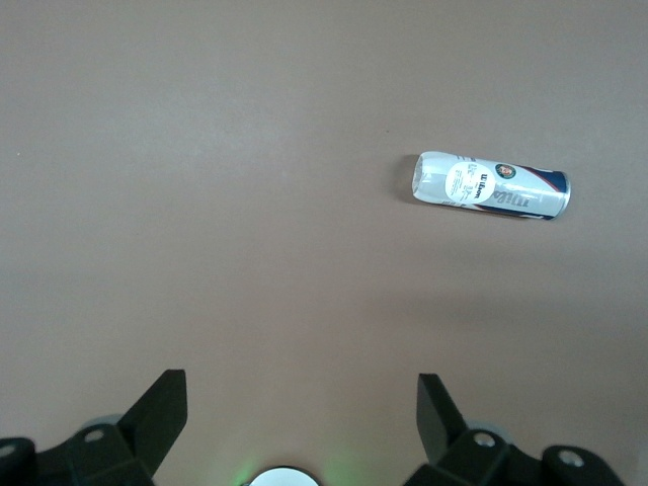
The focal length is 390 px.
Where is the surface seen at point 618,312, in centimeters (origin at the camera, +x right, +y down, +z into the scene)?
(48.7, 10.9, 65.1)

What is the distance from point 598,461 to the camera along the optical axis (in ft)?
0.32

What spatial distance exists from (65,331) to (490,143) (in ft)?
2.59

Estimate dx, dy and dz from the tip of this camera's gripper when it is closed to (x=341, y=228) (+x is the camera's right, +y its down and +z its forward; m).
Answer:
(0.034, -0.093, 0.478)

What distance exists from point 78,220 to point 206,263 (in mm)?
227

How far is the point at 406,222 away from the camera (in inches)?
25.12

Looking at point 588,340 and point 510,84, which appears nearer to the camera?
point 510,84

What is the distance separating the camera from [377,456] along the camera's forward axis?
0.71m

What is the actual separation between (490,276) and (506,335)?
4.23 inches

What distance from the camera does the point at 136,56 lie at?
2.002 ft

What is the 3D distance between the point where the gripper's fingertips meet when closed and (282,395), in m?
0.57

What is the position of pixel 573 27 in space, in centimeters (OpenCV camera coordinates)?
(37.0, -33.0, 58.5)

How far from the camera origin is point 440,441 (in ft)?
0.39

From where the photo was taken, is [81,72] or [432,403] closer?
[432,403]

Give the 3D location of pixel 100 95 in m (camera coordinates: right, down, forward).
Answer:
(-0.362, -0.242, 0.621)

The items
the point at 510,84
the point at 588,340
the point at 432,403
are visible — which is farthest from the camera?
the point at 588,340

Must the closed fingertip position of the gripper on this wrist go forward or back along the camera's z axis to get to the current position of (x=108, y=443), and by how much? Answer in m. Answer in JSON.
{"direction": "back", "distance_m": 0.060}

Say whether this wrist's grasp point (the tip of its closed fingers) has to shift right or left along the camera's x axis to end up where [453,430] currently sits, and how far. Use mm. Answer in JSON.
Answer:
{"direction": "right", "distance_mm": 47}

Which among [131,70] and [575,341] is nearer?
[131,70]

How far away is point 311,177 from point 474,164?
246mm

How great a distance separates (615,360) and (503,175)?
39.7 centimetres

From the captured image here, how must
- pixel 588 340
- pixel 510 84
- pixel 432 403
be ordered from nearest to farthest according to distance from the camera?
pixel 432 403, pixel 510 84, pixel 588 340

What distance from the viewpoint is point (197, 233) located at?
25.65 inches

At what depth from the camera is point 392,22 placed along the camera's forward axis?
591 mm

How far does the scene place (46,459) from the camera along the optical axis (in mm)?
104

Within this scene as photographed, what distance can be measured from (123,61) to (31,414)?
64.7 centimetres

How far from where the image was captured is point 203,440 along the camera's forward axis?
0.71 metres
